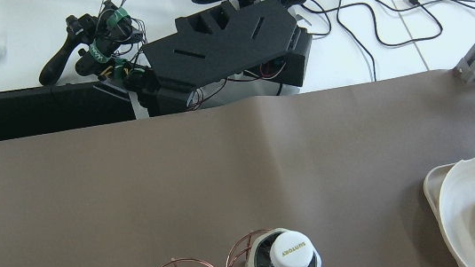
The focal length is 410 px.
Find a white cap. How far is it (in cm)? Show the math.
Location: (292, 248)
Edge pixels: (272, 243), (310, 262)
Span in the image = √((310 − 272)² + (262 − 243)²) = 42 px
Physical span ≈ 3.0 cm
Depth = focal length × physical span / span in the image = 410 × 3.0 / 42 = 29.3 cm
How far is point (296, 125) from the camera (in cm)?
60.7
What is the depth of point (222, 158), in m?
0.590
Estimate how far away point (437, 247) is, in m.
0.518
